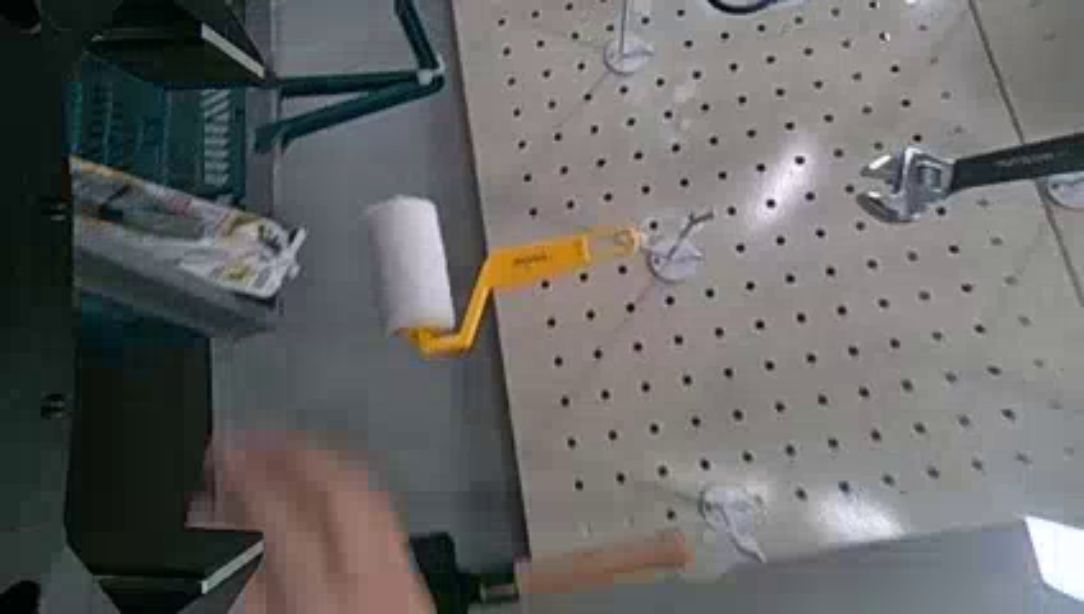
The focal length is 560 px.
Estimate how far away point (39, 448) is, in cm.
6.7
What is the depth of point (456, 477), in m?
0.424
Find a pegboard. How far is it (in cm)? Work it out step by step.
Location: (842, 377)
Edges: (500, 295), (1047, 223)
Apparent span = √((1047 − 500)² + (295 − 223)²) = 552 px
True span ≈ 39.2 cm
Depth = focal length × true span / apparent span = 560 × 39.2 / 552 = 39.8 cm
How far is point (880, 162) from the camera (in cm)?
31.7
